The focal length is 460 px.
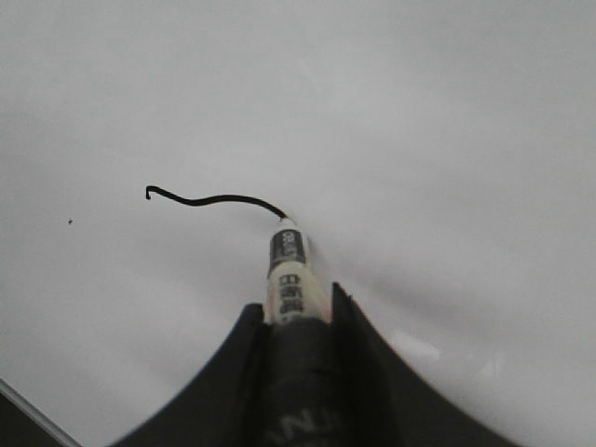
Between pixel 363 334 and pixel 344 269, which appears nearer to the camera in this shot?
pixel 363 334

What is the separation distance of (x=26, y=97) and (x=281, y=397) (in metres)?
0.281

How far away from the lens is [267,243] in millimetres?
217

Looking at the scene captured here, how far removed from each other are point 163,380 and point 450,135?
7.20 inches

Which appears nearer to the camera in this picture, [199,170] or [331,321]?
[331,321]

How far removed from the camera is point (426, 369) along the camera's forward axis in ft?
0.627

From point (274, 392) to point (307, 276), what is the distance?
7.1cm

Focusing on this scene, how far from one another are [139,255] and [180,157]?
0.189 feet

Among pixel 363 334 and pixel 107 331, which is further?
pixel 107 331

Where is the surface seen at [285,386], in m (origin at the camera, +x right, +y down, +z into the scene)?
(-0.002, 0.029, 0.077)

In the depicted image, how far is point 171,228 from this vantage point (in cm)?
23.6

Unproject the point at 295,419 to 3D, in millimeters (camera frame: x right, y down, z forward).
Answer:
(0, 30, 68)

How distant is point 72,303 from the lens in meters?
0.264

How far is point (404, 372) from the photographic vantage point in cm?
8.0

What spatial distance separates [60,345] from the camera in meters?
0.265

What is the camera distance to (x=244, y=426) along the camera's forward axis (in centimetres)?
6.8

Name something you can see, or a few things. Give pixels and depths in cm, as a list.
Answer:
- marker [291,280]: 13.4 cm

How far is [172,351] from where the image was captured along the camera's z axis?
0.237m
